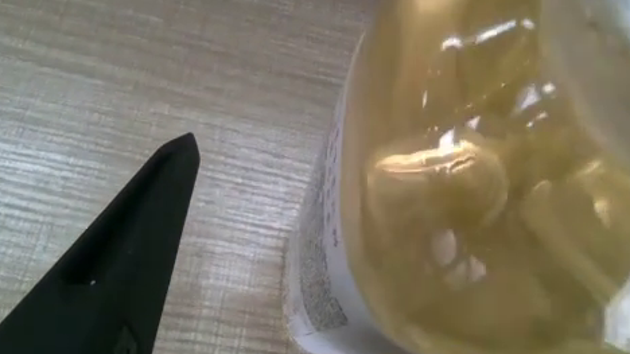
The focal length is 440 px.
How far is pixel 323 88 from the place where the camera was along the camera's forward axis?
0.20m

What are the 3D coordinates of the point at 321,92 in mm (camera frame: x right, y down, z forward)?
(3, -39, 198)

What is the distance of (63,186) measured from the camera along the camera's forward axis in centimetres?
16.9

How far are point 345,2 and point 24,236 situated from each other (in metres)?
0.17

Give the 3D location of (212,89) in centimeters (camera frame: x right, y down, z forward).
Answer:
(-4.4, -3.8, 19.0)

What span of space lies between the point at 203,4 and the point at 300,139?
78mm

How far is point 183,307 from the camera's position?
0.16m

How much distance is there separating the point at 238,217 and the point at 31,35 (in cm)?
11.5

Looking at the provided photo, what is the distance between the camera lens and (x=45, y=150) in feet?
0.56

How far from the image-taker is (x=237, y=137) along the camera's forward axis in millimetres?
185

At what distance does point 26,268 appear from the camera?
15.9 cm

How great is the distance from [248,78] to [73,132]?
0.239 feet

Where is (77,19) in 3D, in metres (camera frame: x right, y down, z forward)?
(-0.101, -0.067, 0.189)

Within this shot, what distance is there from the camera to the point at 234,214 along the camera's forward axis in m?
0.18

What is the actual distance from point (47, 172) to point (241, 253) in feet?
0.26

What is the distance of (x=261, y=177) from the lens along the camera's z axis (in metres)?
0.18

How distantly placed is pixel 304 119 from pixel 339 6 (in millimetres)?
64

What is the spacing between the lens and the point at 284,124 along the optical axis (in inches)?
7.51
